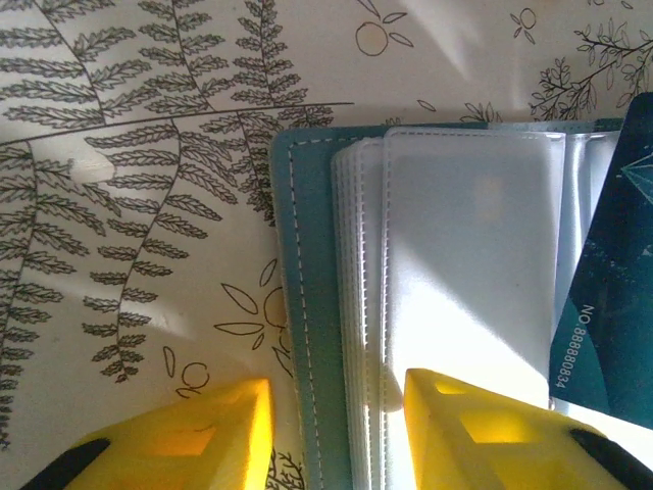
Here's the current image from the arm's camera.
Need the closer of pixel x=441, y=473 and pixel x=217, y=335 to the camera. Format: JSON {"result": "pixel x=441, y=473"}
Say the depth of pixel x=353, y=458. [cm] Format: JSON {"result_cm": 9.9}
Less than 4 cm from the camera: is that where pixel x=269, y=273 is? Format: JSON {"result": false}
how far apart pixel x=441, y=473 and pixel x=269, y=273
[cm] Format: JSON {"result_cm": 5.2}
